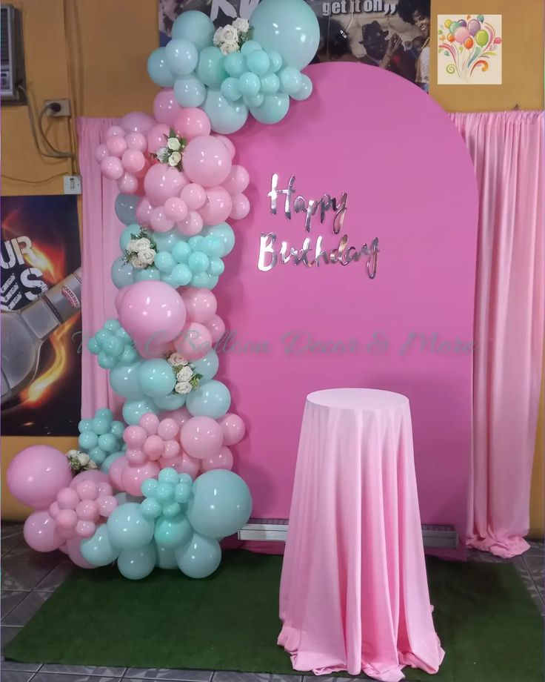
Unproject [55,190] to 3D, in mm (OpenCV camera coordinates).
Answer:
(-1155, -799, 3441)

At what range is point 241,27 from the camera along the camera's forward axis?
2.67 metres

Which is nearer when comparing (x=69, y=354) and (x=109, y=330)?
(x=109, y=330)

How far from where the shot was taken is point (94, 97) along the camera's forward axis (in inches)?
131

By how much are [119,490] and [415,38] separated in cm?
257

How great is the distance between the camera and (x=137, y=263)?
9.18ft

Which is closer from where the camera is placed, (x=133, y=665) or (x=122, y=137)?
(x=133, y=665)

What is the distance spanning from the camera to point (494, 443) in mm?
3254

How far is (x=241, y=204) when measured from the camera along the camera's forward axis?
290 centimetres

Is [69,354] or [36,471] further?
[69,354]

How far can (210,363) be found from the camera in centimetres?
294

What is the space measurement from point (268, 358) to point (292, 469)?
0.56 meters

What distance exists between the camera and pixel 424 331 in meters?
3.04

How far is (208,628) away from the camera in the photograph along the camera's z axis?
2543 millimetres

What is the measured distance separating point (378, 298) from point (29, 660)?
2.07m

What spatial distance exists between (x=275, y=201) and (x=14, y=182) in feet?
4.87

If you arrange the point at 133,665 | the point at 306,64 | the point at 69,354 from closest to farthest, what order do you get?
1. the point at 133,665
2. the point at 306,64
3. the point at 69,354

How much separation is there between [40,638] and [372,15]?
10.2 feet

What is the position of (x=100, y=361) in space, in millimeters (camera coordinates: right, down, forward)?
(-777, 92, 2914)

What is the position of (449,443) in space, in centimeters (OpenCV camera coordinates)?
(85, 49, 308)

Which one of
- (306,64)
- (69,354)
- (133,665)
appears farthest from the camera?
(69,354)

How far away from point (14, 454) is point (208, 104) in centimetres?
222

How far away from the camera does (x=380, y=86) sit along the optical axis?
9.63 feet
